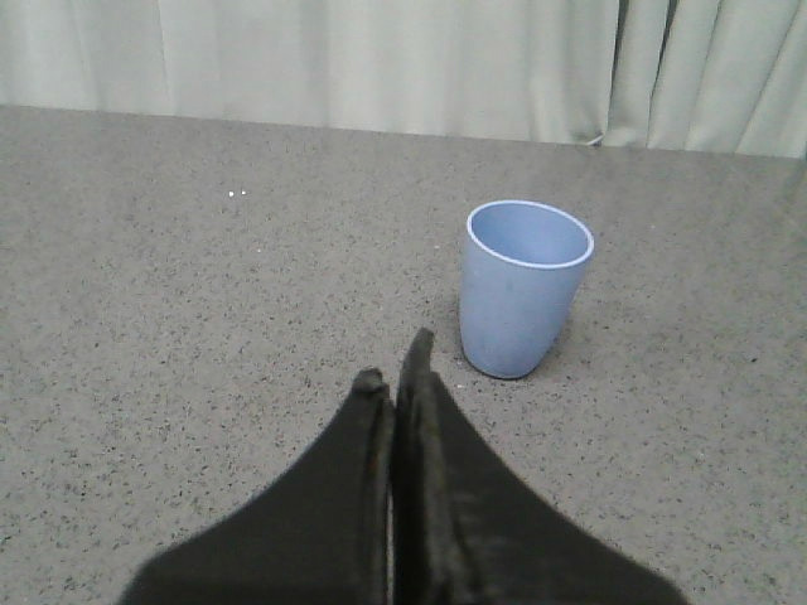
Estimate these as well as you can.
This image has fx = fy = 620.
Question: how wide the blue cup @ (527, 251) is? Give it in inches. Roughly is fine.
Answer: I'd estimate 3 inches.

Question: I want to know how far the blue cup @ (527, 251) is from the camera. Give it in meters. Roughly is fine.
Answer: Roughly 0.43 meters.

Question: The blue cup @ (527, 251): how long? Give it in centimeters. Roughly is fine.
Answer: Around 12 centimeters long.

